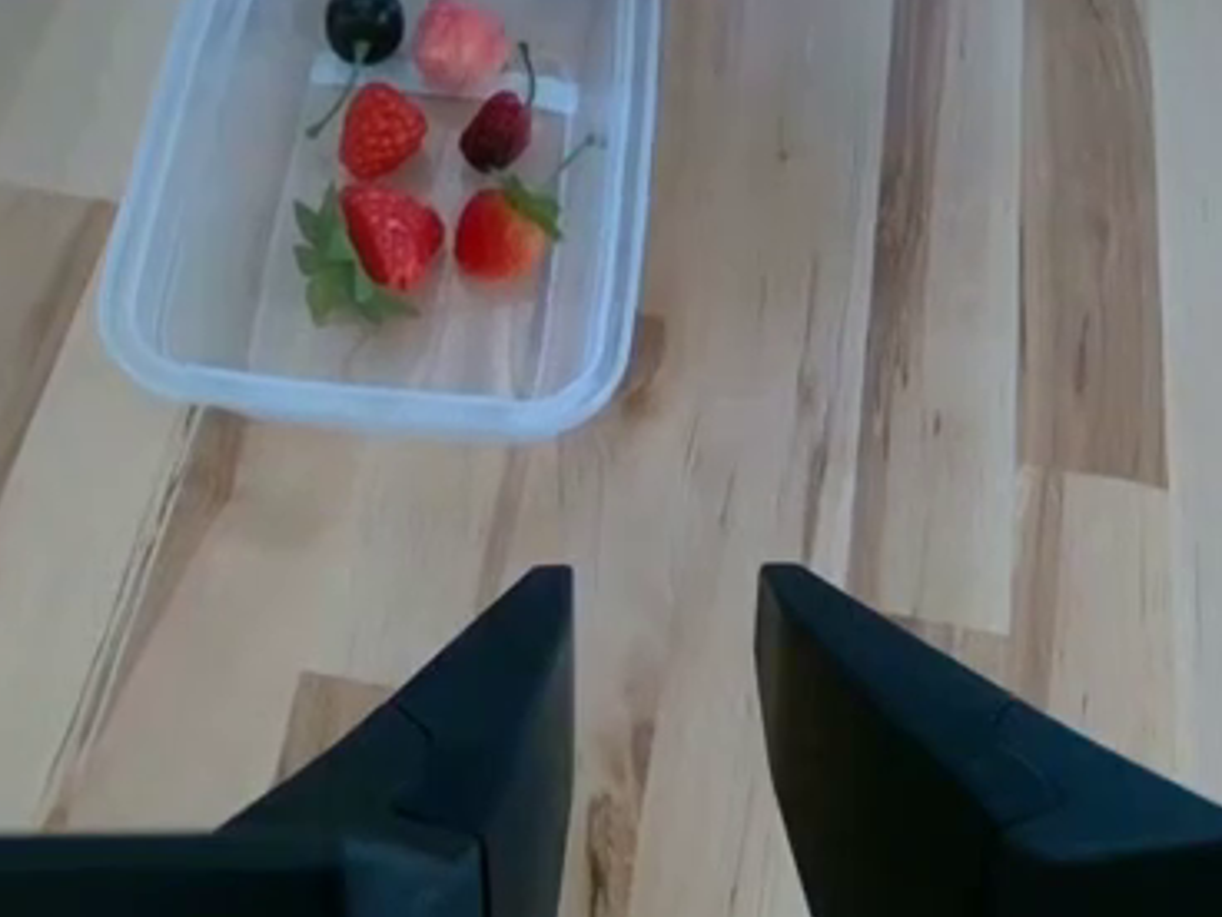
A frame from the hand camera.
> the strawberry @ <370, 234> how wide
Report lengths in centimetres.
Close to 4.1 cm.
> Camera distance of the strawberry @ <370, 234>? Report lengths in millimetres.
296 mm or so.
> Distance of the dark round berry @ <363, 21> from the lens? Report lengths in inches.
The depth is 12.6 in.
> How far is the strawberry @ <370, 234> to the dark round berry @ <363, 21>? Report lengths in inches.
Looks like 2.9 in.
